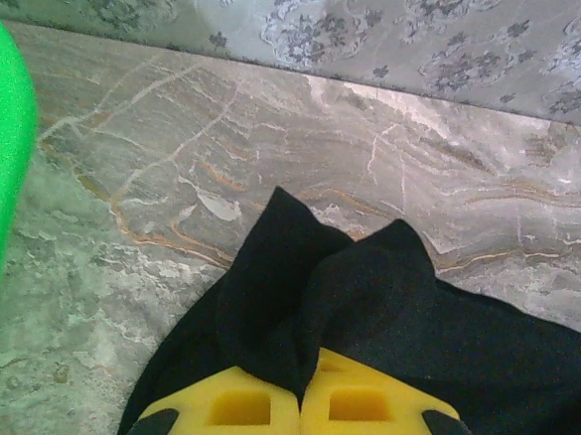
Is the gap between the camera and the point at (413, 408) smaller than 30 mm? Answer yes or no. No.
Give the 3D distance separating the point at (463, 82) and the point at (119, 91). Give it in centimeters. 24.2
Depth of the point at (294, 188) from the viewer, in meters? 0.256
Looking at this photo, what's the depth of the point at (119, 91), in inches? 9.3
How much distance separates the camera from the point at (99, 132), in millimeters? 228
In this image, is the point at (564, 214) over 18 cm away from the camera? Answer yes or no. Yes.
